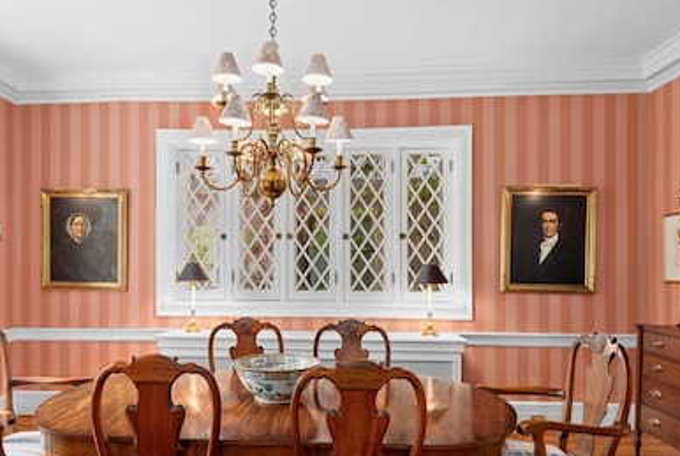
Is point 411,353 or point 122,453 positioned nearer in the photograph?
point 122,453

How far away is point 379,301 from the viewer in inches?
197

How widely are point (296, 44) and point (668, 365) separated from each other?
10.8 ft

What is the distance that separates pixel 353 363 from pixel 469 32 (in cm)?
310

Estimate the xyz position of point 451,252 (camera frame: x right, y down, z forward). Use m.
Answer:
(0.93, 0.22, 5.01)

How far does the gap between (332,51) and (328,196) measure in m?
1.16

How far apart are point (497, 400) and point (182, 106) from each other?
3720 millimetres

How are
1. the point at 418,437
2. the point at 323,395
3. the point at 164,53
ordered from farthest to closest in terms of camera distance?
the point at 164,53 → the point at 323,395 → the point at 418,437

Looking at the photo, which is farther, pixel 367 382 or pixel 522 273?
pixel 522 273

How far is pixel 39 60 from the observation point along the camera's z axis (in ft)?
15.6

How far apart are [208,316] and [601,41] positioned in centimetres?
373

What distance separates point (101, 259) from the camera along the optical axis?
5.06 m

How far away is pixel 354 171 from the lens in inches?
201

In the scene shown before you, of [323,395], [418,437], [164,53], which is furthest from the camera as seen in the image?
[164,53]

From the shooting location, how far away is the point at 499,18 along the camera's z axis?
4102mm

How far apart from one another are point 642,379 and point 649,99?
2401 mm

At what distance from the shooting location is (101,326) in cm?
505

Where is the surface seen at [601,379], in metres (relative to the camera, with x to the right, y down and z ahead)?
(1.13, 0.66, 2.58)

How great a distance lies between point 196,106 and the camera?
203 inches

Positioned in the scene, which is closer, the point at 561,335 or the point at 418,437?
the point at 418,437

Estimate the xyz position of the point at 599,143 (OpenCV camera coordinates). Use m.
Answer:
(2.12, -0.68, 5.04)

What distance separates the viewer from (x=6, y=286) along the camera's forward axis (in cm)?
489

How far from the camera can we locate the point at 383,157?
511cm
